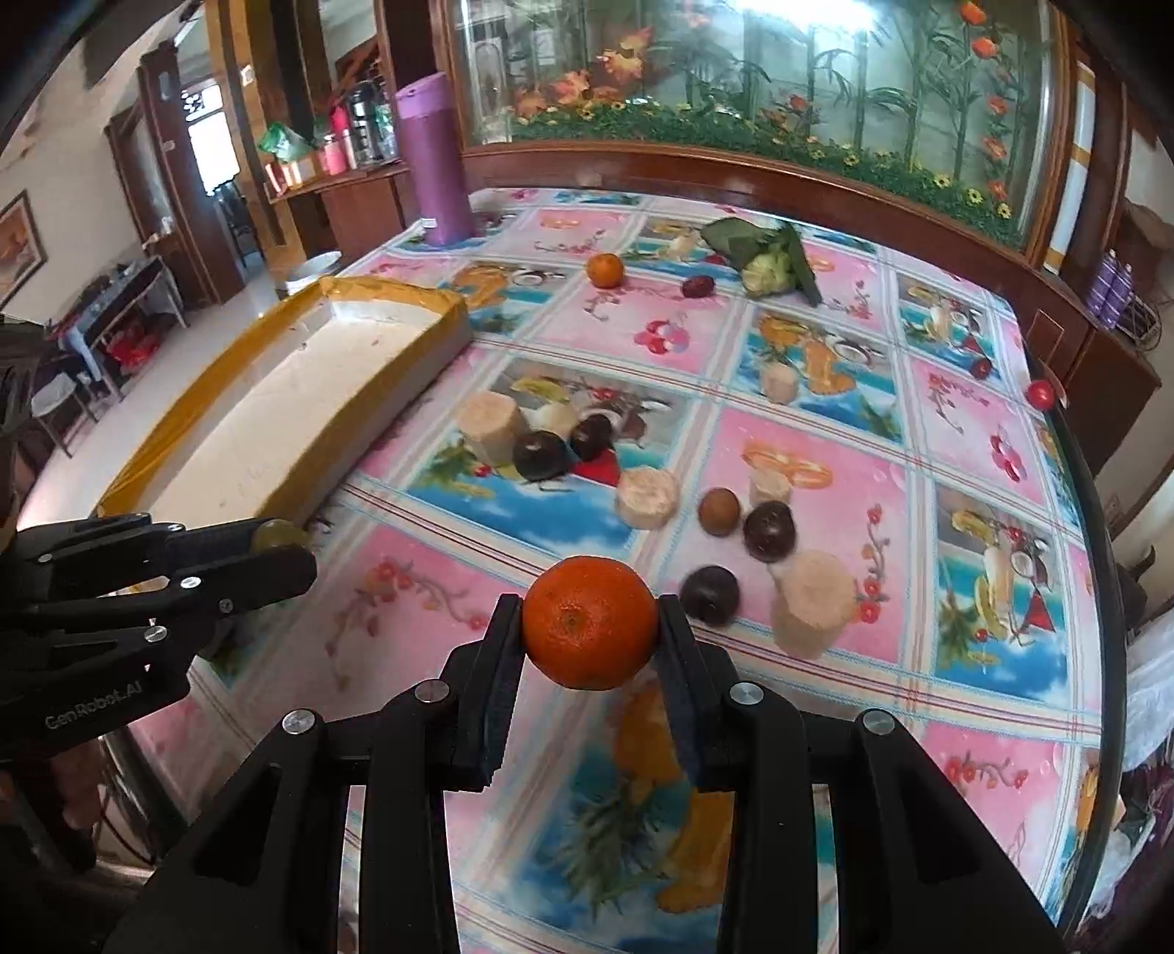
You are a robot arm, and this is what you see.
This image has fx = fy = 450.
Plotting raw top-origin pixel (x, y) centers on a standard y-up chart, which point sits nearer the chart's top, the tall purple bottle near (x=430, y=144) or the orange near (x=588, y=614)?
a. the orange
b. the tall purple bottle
a

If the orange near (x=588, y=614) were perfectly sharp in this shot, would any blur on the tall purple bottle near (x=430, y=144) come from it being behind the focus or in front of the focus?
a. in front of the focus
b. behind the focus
b

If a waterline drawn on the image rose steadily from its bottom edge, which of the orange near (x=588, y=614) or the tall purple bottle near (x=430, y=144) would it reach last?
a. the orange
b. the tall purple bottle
b

